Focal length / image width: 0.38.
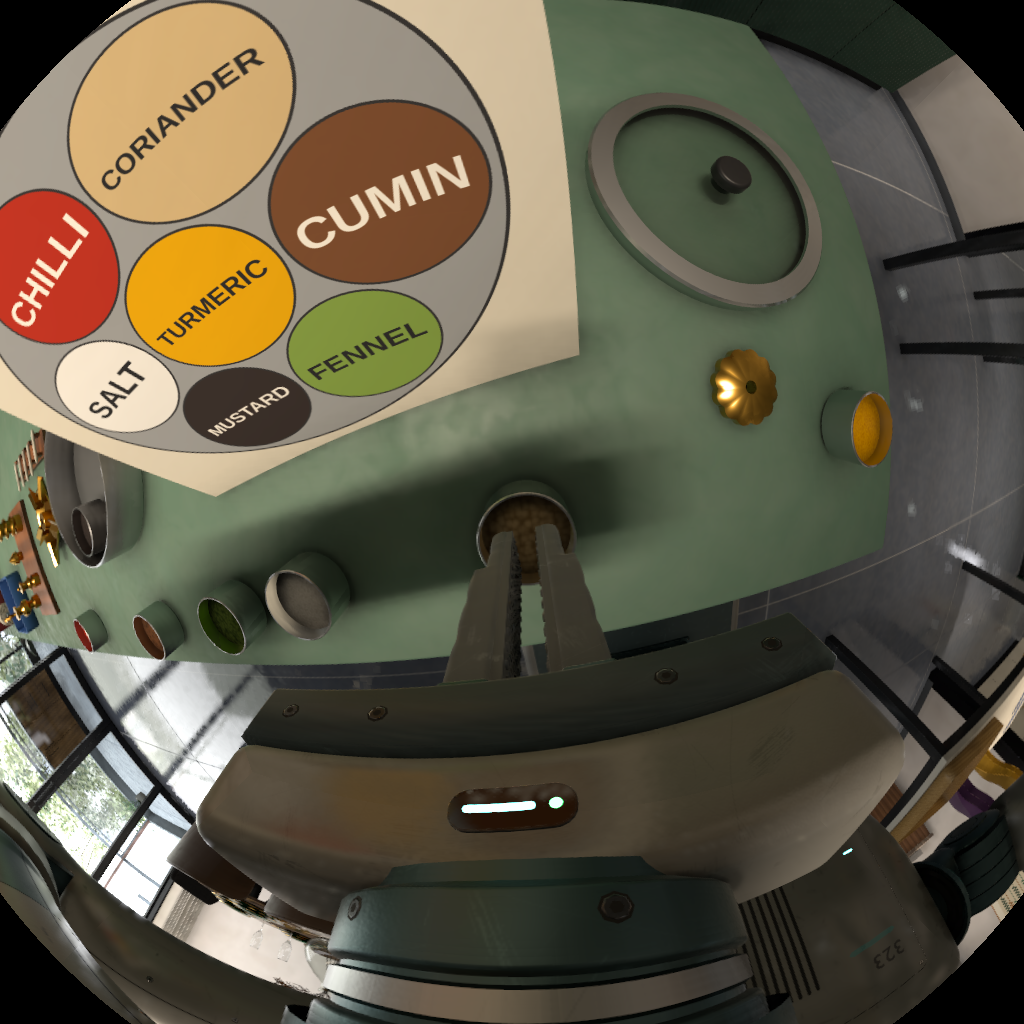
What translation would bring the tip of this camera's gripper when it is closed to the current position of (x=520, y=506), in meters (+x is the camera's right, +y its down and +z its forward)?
(-0.004, -0.023, 0.021)

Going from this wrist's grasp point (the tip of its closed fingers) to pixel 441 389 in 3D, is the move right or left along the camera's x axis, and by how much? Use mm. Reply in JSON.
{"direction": "left", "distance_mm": 51}

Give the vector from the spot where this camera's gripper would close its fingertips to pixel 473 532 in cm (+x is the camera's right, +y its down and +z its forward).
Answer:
(-3.5, -0.6, 5.3)

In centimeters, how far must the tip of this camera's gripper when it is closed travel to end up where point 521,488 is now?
3.8

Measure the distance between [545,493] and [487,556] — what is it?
0.174 ft

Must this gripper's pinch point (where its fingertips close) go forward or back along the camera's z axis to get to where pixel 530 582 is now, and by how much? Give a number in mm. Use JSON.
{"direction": "forward", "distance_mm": 23}

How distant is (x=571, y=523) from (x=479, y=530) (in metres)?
0.053

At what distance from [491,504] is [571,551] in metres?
0.054

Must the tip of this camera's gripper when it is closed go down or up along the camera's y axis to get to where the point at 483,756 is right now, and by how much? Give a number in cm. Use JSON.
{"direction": "down", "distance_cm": 2.2}

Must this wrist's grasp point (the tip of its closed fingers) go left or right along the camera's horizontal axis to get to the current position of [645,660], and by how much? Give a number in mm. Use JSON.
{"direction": "right", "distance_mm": 18}

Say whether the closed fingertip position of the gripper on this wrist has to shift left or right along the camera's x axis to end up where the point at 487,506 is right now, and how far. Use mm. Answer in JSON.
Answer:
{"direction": "left", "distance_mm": 23}

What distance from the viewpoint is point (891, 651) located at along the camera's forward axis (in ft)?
3.888

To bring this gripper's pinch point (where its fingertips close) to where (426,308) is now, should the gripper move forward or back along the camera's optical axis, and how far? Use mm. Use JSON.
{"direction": "back", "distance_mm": 51}

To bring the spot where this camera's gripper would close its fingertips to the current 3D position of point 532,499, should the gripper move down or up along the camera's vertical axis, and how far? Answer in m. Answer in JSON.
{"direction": "up", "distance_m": 0.027}

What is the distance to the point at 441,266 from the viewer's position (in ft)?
0.444

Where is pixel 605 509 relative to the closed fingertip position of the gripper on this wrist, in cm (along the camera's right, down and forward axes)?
(5.4, -2.2, 4.7)

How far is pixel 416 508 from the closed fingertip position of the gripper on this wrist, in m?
0.092

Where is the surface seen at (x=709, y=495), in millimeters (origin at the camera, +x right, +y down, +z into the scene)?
(140, -12, 249)

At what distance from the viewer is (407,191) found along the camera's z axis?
9.7cm

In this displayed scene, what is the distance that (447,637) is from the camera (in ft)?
0.936
